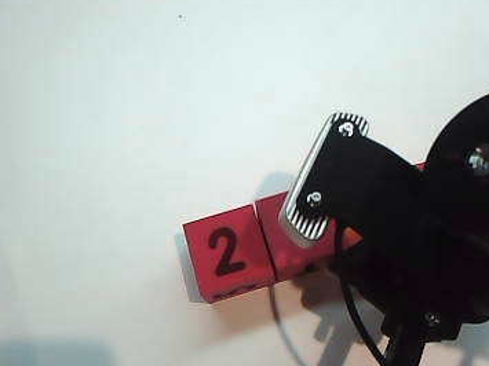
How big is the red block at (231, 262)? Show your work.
Real size ~ 5.3 cm
Edges: (217, 215), (240, 292)
Apparent size = sqrt((240 - 217)**2 + (292 - 215)**2) = 80 px
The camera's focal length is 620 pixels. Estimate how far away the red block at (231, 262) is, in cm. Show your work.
Distance from the camera = focal length * real size / apparent size = 620 * 5.3 / 80 = 41.1 cm
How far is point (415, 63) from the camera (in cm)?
51.2
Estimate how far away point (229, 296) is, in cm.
44.2
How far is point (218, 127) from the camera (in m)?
0.505
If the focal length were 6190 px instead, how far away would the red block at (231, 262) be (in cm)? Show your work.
Distance from the camera = focal length * real size / apparent size = 6190 * 5.3 / 80 = 410.1 cm
